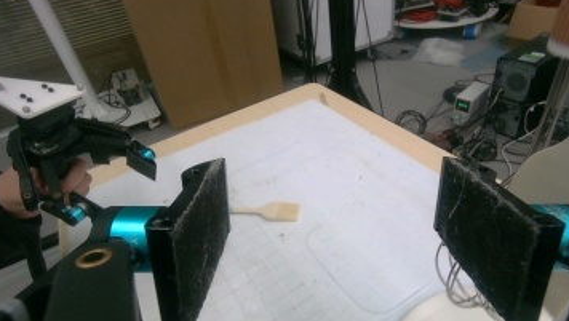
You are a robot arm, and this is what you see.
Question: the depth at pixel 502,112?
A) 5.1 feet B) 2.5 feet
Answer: A

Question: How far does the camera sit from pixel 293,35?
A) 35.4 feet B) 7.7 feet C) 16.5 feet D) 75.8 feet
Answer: B

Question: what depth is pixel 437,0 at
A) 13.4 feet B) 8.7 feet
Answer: B

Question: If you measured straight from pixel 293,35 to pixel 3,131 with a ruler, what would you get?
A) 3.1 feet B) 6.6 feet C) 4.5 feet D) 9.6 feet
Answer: B

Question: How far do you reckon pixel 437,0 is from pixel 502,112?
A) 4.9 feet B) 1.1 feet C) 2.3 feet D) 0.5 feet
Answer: A

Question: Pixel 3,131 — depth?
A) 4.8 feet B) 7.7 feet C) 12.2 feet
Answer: B

